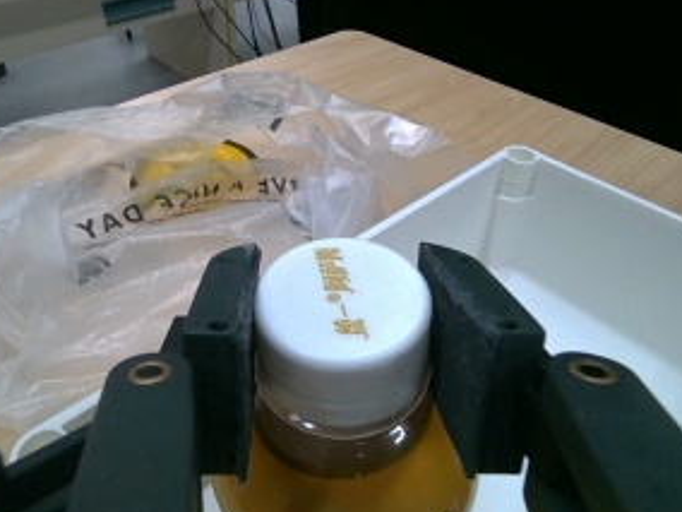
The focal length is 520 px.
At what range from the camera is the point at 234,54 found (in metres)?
1.688

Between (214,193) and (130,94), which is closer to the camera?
(214,193)

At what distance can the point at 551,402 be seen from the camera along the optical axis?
6.8 cm

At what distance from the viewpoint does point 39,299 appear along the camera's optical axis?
0.230 meters

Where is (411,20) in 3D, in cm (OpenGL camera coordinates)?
(19.5, 66.1, -148.6)

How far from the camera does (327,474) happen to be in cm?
8.4

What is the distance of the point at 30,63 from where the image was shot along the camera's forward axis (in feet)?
6.264

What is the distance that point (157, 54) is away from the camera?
1.949 meters

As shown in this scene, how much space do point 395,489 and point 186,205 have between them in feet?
0.982

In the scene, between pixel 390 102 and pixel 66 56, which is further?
pixel 66 56

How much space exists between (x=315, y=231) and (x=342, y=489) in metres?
0.256

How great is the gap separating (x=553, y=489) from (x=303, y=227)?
281 millimetres

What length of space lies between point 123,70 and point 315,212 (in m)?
1.888

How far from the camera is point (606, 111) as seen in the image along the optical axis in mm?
1209

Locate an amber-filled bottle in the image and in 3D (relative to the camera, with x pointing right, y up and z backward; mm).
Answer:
[339, 474], at (0, -35, -84)

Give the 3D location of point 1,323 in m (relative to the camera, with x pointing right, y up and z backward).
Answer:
(-0.140, -0.028, -0.199)

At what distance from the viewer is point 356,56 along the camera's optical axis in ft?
1.989

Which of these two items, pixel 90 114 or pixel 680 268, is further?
pixel 90 114
